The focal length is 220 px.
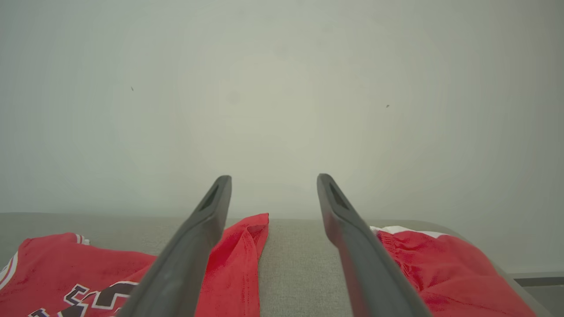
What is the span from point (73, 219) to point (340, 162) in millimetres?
598

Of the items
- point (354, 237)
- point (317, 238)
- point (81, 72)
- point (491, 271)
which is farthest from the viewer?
point (81, 72)

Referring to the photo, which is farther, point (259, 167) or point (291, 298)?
point (259, 167)

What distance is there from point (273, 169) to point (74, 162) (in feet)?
1.792

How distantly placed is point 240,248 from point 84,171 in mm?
572

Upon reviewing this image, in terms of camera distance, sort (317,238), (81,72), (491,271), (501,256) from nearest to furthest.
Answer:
(491,271), (317,238), (81,72), (501,256)

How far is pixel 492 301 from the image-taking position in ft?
0.671

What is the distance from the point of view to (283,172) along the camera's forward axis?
21.41 inches

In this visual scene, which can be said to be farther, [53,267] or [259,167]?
[259,167]

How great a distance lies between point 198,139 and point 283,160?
0.217m

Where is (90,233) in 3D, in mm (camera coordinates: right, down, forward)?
(-345, 105, 374)

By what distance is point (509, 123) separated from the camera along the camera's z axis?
47.1 centimetres

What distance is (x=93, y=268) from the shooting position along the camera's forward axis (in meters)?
0.254

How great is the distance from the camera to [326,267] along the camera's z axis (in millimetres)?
292

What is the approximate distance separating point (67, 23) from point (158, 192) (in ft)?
1.435

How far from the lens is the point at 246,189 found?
0.564 m

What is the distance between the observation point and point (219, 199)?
0.302ft

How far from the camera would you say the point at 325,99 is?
482 millimetres

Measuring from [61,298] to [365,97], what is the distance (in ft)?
1.945

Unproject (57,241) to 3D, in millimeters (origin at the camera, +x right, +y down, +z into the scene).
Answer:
(-318, 93, 288)

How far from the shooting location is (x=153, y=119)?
1.693 feet

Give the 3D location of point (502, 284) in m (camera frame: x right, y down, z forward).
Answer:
(0.240, 0.120, 0.220)

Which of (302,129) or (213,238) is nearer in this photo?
(213,238)
